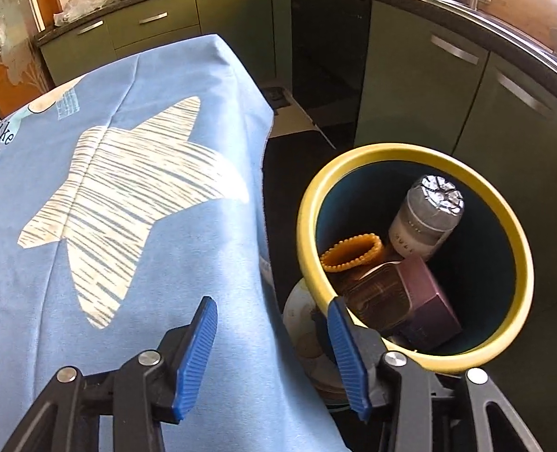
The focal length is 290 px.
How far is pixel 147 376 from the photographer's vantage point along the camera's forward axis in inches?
2.62

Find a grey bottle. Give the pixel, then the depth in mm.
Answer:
(427, 218), 261 mm

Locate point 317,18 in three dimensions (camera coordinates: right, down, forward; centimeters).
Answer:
(15.4, -79.1, 87.1)

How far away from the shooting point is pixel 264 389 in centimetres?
12.2

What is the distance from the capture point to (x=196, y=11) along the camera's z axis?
1.099 m

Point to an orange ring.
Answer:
(351, 251)

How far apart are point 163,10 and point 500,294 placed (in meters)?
1.605

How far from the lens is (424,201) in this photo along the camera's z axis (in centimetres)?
25.9

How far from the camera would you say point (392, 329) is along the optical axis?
228 millimetres

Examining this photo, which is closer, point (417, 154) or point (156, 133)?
point (156, 133)

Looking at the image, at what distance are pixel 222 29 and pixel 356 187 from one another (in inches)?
55.59

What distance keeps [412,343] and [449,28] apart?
0.587 metres

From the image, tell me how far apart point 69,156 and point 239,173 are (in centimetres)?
18.7

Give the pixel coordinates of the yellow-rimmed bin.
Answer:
(520,274)

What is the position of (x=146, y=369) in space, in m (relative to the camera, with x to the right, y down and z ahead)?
(-0.038, 0.041, 0.069)

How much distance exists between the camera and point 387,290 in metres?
0.243

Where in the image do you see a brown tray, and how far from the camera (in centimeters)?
[409,302], 22.3 centimeters

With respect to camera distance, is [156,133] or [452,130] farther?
[452,130]

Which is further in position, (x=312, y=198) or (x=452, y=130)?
(x=452, y=130)

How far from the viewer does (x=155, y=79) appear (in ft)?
1.005

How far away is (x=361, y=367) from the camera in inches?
2.97
